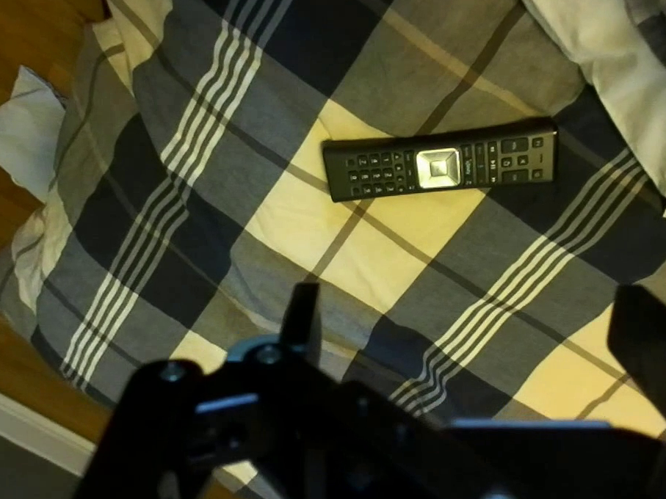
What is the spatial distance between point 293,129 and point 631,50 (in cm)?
25.2

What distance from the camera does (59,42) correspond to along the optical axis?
44.14 inches

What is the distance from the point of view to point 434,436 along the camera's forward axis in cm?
8.3

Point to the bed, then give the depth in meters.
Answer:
(299, 235), 0.500 meters

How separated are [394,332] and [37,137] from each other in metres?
1.013

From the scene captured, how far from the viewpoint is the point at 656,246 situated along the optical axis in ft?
1.463

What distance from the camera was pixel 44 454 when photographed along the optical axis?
165.0 cm

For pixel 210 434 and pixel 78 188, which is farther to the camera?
pixel 78 188

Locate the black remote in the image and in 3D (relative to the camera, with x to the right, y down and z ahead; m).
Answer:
[363,173], at (0.026, -0.064, 0.450)

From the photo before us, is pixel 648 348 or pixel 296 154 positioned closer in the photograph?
pixel 648 348

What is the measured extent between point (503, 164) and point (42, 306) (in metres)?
0.517

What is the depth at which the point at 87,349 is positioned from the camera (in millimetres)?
614

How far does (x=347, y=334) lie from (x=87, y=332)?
0.290 m

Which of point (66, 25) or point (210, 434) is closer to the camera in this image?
point (210, 434)

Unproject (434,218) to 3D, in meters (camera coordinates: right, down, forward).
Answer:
(0.089, -0.027, 0.470)

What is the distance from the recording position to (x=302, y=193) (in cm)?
47.6

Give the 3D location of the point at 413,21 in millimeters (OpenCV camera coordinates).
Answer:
(60, -168, 393)

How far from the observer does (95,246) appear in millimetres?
552

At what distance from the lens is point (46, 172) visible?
1.224 m
